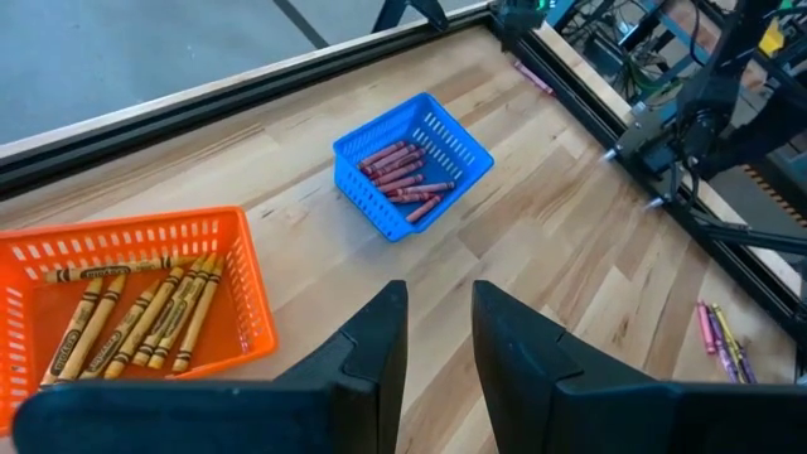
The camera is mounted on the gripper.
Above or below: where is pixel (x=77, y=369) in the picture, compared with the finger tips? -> below
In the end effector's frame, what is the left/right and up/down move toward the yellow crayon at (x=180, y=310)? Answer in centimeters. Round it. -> left by 17, then down by 10
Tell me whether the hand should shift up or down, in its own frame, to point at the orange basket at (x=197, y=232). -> down
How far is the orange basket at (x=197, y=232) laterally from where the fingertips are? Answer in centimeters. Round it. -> left by 17
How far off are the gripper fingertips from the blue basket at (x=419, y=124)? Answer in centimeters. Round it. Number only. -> 39
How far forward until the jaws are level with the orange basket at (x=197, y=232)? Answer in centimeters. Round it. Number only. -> 19
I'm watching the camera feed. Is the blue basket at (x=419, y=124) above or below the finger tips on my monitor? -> above
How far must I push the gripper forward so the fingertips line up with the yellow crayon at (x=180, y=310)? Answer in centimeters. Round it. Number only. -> 16
